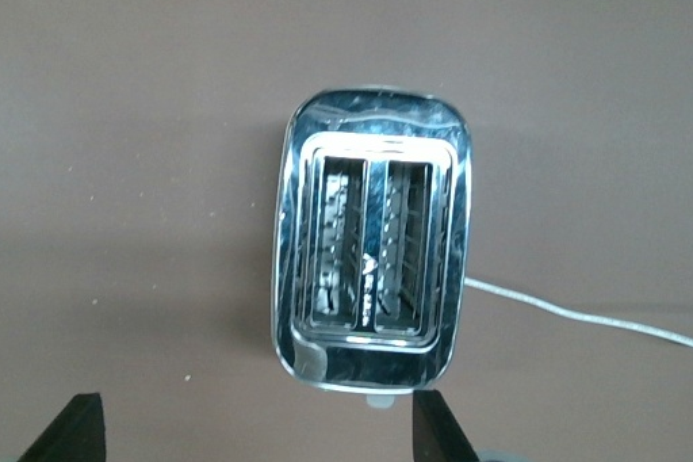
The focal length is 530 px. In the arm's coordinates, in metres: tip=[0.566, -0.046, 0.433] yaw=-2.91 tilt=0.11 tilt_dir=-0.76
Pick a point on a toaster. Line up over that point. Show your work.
Toaster: pixel (374, 237)
Spot straight below the gripper: (295, 274)
Gap right in the image ≈ 0.063 m
Gap up in the image ≈ 0.029 m
Image right, in the arm's axes = (cos(yaw), sin(yaw)) = (cos(-2.91), sin(-2.91)) = (-0.973, -0.230)
Image up, in the arm's axes = (-sin(yaw), cos(yaw)) = (0.230, -0.973)
Move = gap right * image right + gap up * image up = 0.063 * (-0.973, -0.230) + 0.029 * (0.230, -0.973) = (-0.055, -0.043) m
Target = tip + move = (0.566, -0.046) + (-0.055, -0.043) = (0.511, -0.089) m
Distance to move = sqrt((-0.055)^2 + (-0.043)^2) = 0.070 m
Lined up before moving (within 0.02 m)? 0.070 >= 0.02, so no
